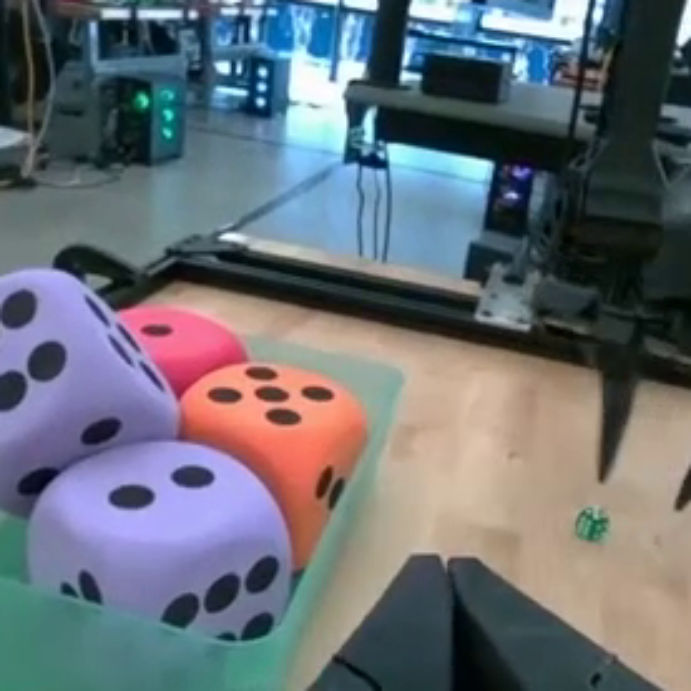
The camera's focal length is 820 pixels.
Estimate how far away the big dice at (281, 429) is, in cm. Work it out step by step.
True span ≈ 8.7 cm
Opposite edges: (229, 368), (339, 498)
Span in pixels = √((339 − 229)² + (498 − 368)²) = 170 px
Depth = focal length × true span / span in pixels = 820 × 8.7 / 170 = 42.0 cm
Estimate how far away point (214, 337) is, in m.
0.450
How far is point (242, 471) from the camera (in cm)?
33.7
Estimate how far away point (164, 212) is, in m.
3.749
